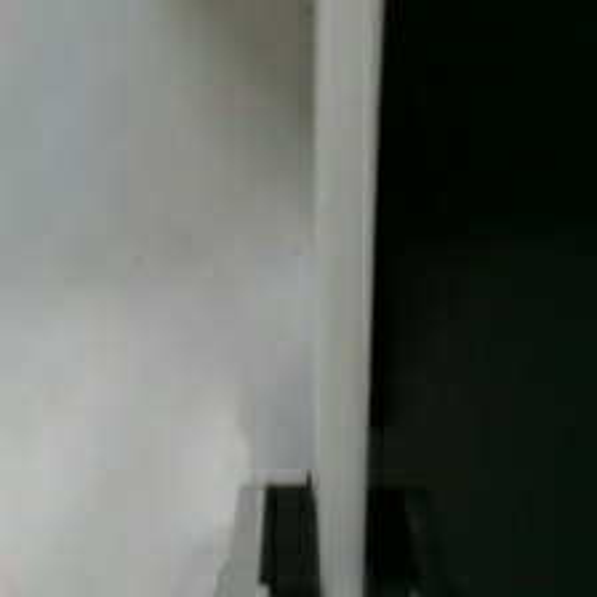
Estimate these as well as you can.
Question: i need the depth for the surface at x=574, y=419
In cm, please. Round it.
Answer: The distance from the camera to the surface at x=574, y=419 is 10 cm.

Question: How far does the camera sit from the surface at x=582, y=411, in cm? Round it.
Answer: Measured from the camera, the surface at x=582, y=411 is 10 cm away.

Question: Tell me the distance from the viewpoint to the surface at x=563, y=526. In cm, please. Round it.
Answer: The surface at x=563, y=526 is at a depth of 10 cm.

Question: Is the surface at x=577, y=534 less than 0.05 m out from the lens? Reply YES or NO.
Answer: NO

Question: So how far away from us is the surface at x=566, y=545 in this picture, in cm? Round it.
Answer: Relative to the camera, the surface at x=566, y=545 sits at a depth of 11 cm.

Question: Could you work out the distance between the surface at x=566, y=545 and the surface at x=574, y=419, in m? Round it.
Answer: The 3D distance between the surface at x=566, y=545 and the surface at x=574, y=419 comes to 0.02 m.

